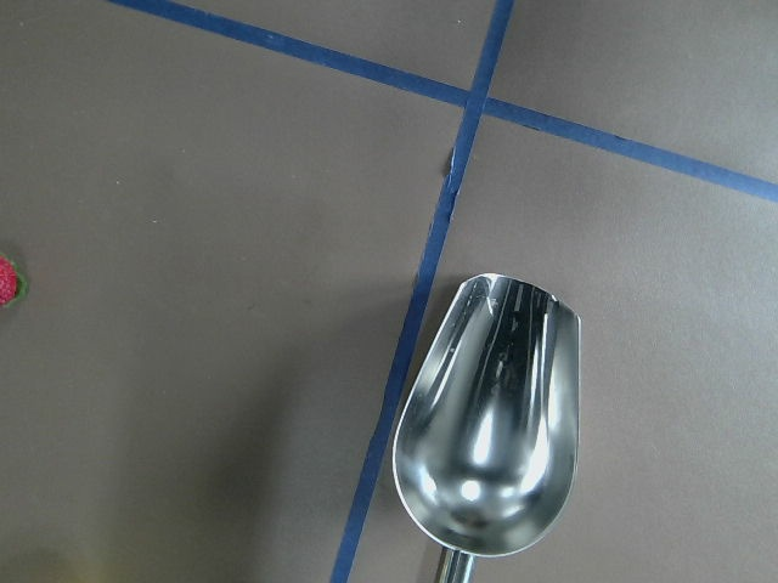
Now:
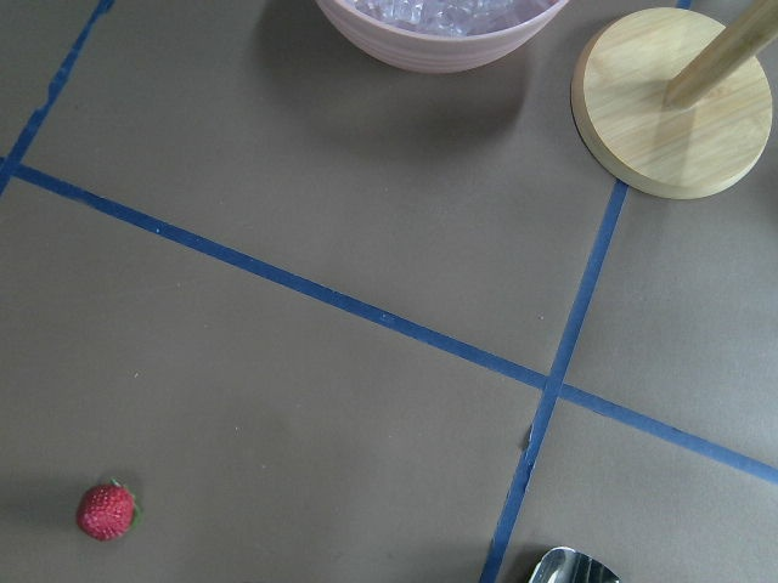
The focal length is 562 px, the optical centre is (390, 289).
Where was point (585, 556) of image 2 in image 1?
[516, 281]
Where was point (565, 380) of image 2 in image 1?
[490, 94]
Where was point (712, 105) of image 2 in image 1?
out of view
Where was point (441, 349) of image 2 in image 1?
[343, 70]
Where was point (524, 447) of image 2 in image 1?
[446, 173]
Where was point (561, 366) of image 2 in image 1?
[484, 77]
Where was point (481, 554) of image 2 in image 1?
[406, 291]
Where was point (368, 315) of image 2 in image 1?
[252, 38]
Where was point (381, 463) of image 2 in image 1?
[286, 205]
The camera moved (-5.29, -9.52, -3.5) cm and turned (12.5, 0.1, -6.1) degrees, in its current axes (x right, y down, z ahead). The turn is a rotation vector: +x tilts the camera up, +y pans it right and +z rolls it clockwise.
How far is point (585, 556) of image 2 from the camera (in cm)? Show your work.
Same point in image 1: (516, 281)
Lens distortion: small
Without the rotation = (516, 281) rotated by (-12.5, -0.1, 6.1) degrees = (511, 419)
Shift in y = 419 − 556 = -137 px
Pixels from centre = 419 − 289 = 130 px
Depth = (focal length × move down − pixels from centre × move ahead) ÷ shift = (562 × (-9.52) − 130 × (-3.5)) ÷ (-137) = (-5350.24 − (-455)) ÷ (-137) = -4895.24 ÷ (-137) = 35.7 cm
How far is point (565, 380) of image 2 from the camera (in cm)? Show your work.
Same point in image 1: (490, 94)
Lens distortion: small
Without the rotation = (490, 94) rotated by (-12.5, -0.1, 6.1) degrees = (497, 234)
Shift in y = 234 − 380 = -146 px
Pixels from centre = 234 − 289 = -55 px
Depth = (focal length × move down − pixels from centre × move ahead) ÷ shift = (562 × (-9.52) − (-55) × (-3.5)) ÷ (-146) = (-5350.24 − 192.5) ÷ (-146) = -5542.74 ÷ (-146) = 38.0 cm
